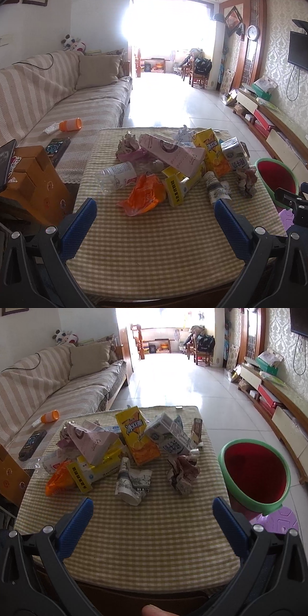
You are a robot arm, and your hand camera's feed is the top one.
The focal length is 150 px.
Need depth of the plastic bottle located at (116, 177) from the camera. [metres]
Roughly 0.303 metres from the viewpoint.
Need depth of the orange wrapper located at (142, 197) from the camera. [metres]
Roughly 0.280 metres from the viewpoint.
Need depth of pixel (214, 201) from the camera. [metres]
Roughly 0.286 metres from the viewpoint.
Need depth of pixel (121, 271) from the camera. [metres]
Roughly 0.195 metres from the viewpoint.
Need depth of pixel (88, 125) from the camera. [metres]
Roughly 0.680 metres from the viewpoint.
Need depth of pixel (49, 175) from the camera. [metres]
Roughly 0.254 metres from the viewpoint.
